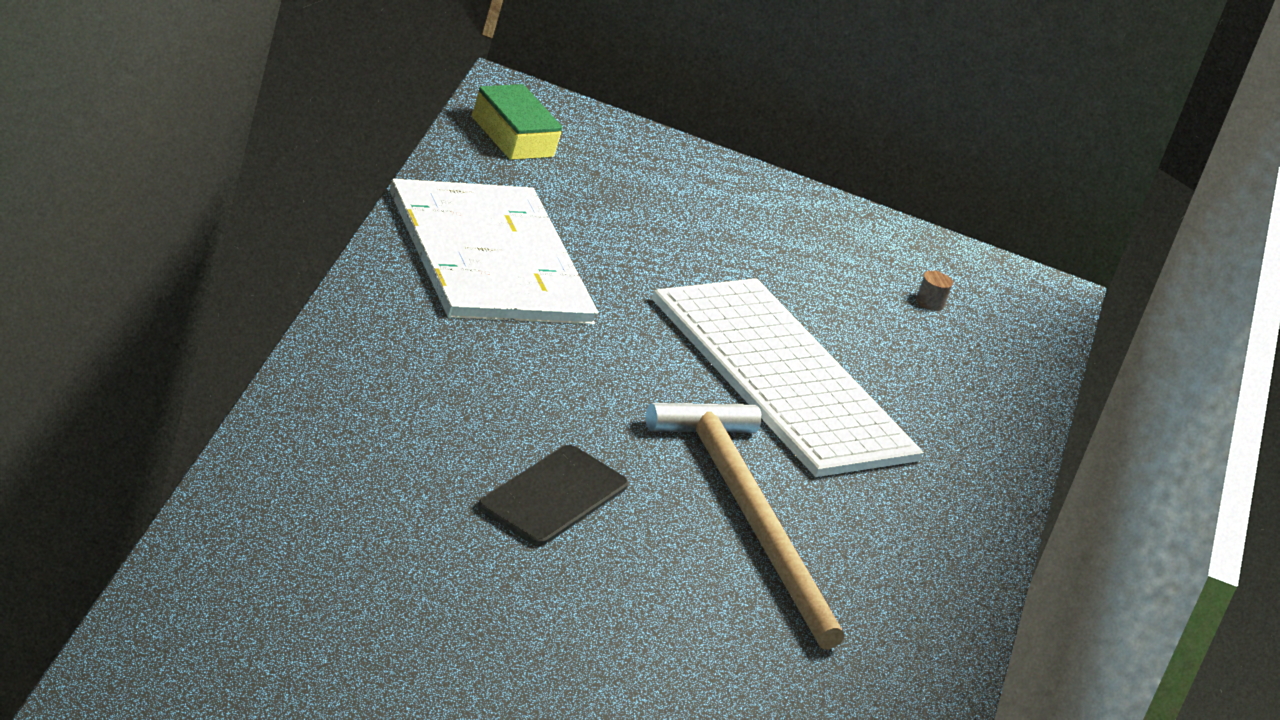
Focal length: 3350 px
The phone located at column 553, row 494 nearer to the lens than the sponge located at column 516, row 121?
yes

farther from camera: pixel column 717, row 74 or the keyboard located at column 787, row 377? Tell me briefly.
Pixel column 717, row 74 is the farther one.

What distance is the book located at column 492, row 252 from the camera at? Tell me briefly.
Maybe 3.34 m.

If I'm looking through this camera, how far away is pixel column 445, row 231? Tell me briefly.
I'd say 3.35 m.

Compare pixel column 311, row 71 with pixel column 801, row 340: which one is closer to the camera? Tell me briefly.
Pixel column 801, row 340, I think.

